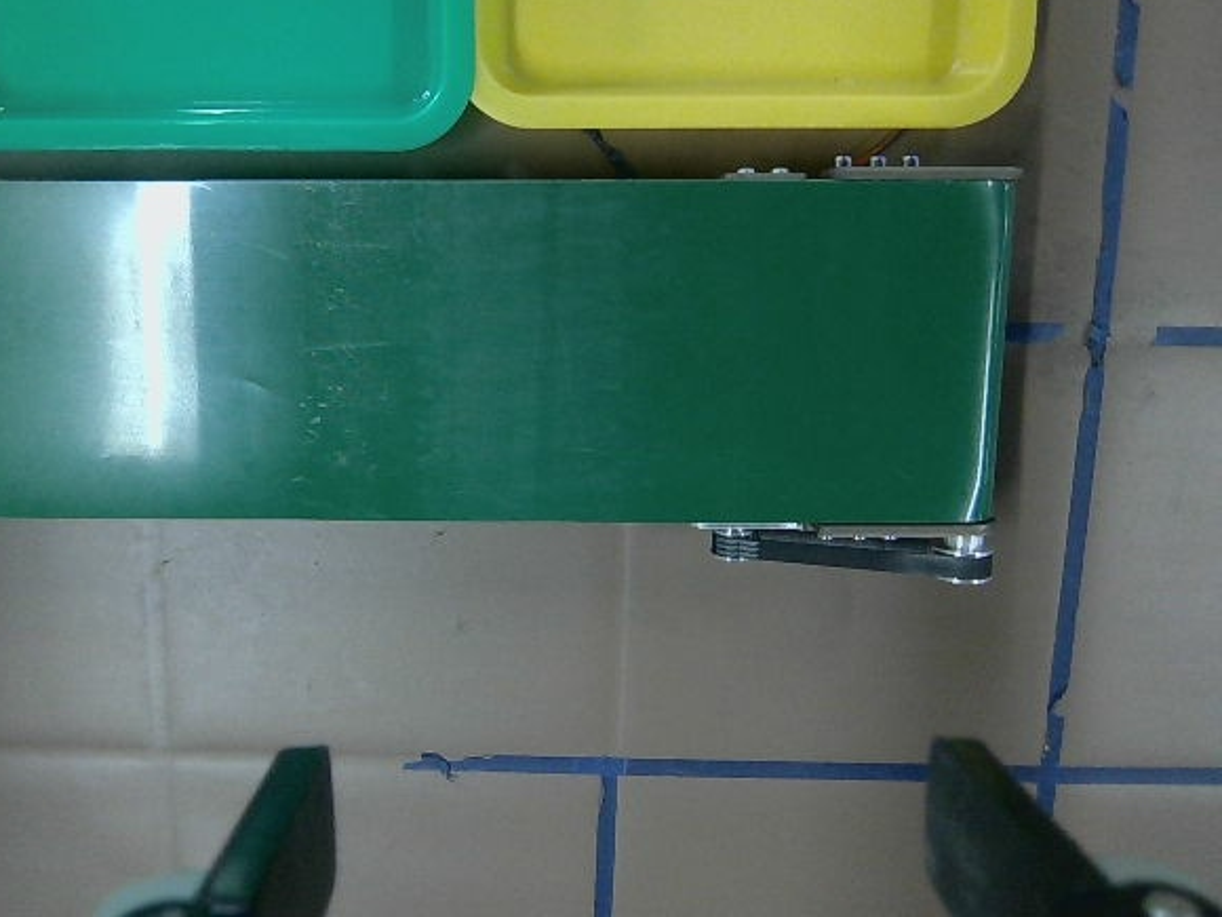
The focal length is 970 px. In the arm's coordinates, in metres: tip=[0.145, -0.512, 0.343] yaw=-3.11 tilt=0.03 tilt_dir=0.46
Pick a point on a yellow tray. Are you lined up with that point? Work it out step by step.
Yellow tray: pixel (624, 15)
Spot straight below the gripper: (596, 479)
Error right in the image ≈ 0.017 m
Error up in the image ≈ 0.214 m
Image right, in the arm's axes = (cos(yaw), sin(yaw)) = (cos(-3.11), sin(-3.11)) = (-1.000, -0.032)
Image up, in the arm's axes = (-sin(yaw), cos(yaw)) = (0.032, -1.000)
Move = error right × image right + error up × image up = 0.017 × (-1.000, -0.032) + 0.214 × (0.032, -1.000) = (-0.010, -0.215) m
New position = tip + move = (0.145, -0.512) + (-0.010, -0.215) = (0.135, -0.727) m
Distance to move = √((-0.010)² + (-0.215)²) = 0.215 m
Lined up (within 0.02 m)? 0.215 ≥ 0.02, so no
